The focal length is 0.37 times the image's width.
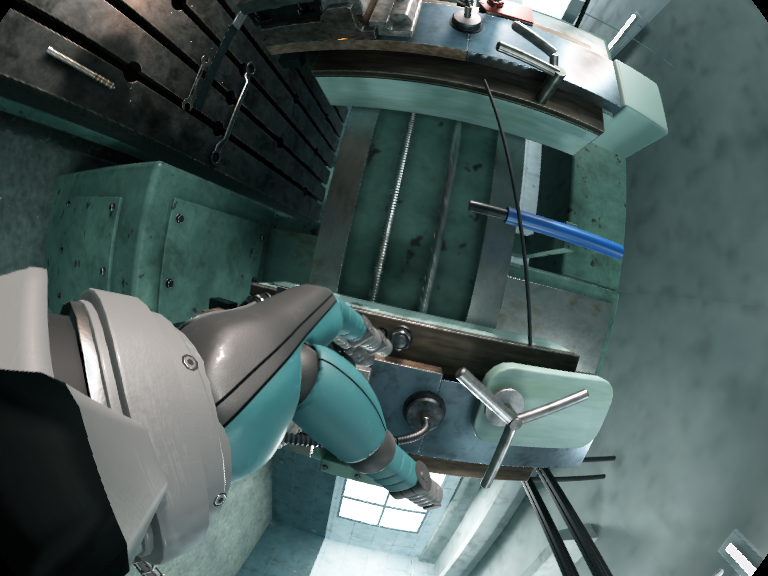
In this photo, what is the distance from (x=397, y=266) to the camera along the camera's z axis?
0.778 meters

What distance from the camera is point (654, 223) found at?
1.369 m

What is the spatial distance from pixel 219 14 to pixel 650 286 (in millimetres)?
2789

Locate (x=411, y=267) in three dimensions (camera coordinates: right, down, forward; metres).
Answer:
(0.076, -0.057, 0.774)

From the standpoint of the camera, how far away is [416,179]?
2.497 feet

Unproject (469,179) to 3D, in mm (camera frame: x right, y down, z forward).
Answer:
(246, -312, 744)

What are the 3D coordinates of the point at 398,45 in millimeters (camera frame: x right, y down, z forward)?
(36, -598, 513)

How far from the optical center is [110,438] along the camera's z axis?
0.011 meters

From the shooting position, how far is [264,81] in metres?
0.931

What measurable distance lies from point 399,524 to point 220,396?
5.456 meters

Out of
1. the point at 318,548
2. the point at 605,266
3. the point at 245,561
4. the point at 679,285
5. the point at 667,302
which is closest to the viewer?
the point at 605,266

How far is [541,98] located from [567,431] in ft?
2.475

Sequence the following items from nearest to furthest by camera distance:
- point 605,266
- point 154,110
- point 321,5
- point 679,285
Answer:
point 321,5
point 154,110
point 605,266
point 679,285

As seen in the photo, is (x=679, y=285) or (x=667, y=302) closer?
(x=679, y=285)

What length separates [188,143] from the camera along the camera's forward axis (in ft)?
2.262

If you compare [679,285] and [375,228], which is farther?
[679,285]

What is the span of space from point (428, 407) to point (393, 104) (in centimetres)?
78.4

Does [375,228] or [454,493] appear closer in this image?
[375,228]

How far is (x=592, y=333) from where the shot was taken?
38.08 inches

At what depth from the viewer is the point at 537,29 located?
0.449 meters

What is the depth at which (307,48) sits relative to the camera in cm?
55.1

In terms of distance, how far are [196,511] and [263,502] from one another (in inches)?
216.31

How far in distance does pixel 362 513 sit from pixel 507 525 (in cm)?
262.8
